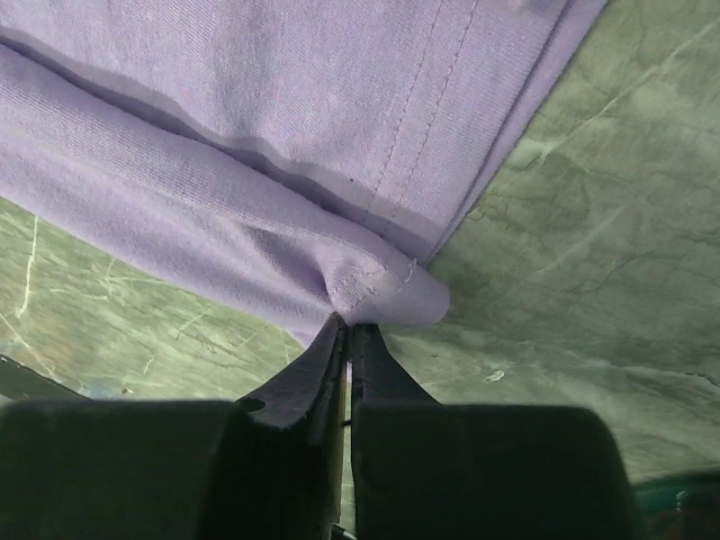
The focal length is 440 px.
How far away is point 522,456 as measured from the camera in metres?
0.031

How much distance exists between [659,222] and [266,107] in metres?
0.091

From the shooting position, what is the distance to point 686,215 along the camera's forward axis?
90mm

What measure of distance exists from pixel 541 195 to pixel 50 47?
13.1cm

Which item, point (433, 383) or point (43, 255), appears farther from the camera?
point (43, 255)

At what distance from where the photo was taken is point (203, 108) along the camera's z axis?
4.35 inches

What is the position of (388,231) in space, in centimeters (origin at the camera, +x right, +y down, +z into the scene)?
(0.5, -1.0, 11.7)

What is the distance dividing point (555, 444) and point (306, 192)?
97 mm

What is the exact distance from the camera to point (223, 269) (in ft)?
0.490

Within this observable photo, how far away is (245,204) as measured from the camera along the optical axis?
11.5 cm

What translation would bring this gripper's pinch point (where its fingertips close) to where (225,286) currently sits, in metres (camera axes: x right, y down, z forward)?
(-0.045, -0.012, 0.005)

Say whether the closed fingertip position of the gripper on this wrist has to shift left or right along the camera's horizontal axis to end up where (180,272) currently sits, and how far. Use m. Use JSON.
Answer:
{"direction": "left", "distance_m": 0.062}

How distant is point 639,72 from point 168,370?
255 mm

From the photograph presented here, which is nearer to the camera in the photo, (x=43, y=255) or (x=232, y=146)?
(x=232, y=146)

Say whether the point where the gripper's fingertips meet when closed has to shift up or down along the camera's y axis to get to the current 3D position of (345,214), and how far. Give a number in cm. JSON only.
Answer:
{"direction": "up", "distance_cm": 3.3}

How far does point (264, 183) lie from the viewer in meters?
0.116

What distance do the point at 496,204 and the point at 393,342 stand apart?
0.230ft

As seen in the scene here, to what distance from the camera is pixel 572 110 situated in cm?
8.4

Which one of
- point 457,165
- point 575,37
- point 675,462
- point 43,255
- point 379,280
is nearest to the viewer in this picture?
point 575,37

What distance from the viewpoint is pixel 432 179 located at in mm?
102

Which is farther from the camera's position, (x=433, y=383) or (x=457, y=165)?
(x=433, y=383)

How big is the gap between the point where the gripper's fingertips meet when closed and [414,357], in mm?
27

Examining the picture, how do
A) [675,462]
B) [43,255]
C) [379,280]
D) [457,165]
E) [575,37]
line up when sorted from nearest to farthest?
[575,37], [457,165], [379,280], [675,462], [43,255]

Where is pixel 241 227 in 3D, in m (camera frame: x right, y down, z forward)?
(-0.036, -0.011, 0.125)

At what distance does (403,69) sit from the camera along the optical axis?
8.7 centimetres

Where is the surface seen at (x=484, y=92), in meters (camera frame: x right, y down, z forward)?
(0.022, -0.034, 0.085)

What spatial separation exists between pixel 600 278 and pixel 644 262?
10 mm
